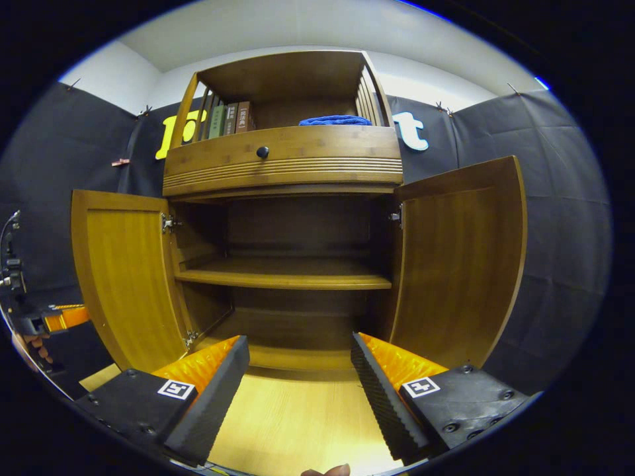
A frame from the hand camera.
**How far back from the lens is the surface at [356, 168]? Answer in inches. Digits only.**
14.8

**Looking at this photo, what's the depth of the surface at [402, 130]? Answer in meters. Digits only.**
0.914

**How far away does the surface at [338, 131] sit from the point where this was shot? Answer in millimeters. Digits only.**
378

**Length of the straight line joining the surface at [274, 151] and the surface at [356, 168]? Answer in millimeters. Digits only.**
163

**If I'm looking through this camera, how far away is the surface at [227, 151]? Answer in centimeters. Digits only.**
38.2

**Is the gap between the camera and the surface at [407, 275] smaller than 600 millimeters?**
Yes

